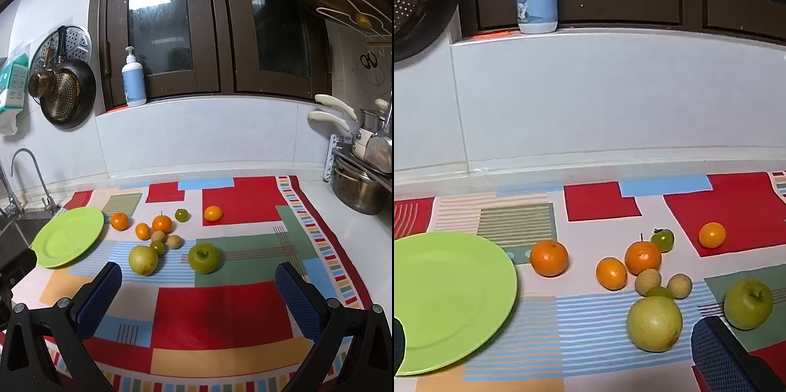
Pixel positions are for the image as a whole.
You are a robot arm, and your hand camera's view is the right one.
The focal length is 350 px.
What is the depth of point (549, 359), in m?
0.289
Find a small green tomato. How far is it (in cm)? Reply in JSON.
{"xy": [663, 238], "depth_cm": 39.9}
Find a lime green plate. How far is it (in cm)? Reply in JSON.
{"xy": [421, 302], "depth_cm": 35.0}
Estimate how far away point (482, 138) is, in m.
0.519
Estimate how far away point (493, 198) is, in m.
0.531
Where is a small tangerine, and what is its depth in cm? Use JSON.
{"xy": [712, 235], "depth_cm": 39.4}
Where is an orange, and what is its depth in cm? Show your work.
Position in the image: (549, 258)
Edges: (529, 259), (569, 259)
Apparent size = 569 - 529 = 40 px
Real size ≈ 4.3 cm
Depth = focal length * real size / apparent size = 350 * 4.3 / 40 = 37.6 cm
